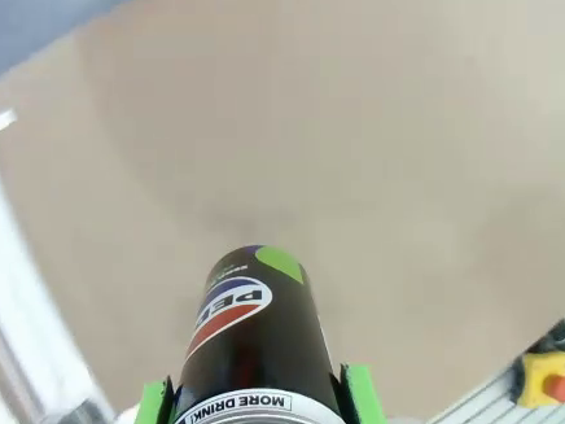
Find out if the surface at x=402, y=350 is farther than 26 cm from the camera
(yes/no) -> yes
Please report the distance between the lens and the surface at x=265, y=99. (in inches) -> Roughly 19.9 in.
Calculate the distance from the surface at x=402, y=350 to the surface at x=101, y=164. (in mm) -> Estimated: 384 mm.
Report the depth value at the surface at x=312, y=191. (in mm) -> About 497 mm from the camera.
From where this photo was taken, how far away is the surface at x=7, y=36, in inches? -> That's 52.7 in.
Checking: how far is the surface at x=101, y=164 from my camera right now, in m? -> The depth is 0.479 m.
